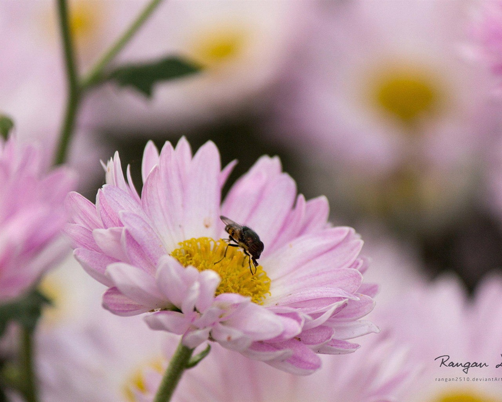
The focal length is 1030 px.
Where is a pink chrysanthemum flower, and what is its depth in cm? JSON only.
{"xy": [210, 284], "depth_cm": 12.5}
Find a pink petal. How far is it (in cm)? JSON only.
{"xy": [202, 193], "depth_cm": 15.1}
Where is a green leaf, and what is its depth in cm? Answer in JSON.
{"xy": [152, 73], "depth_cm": 20.1}
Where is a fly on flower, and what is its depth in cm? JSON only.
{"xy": [243, 241], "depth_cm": 15.0}
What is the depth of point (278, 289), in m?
0.151
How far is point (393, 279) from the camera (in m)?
0.258
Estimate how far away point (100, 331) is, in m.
0.214
